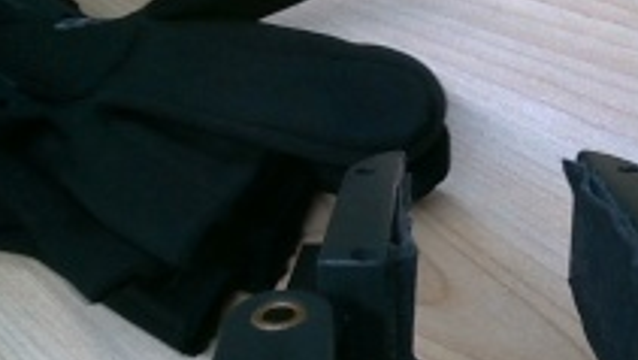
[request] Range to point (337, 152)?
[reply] 15.0 cm.
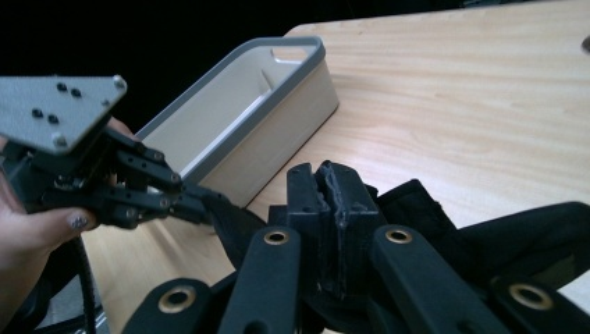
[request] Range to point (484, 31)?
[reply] 37.9 cm.
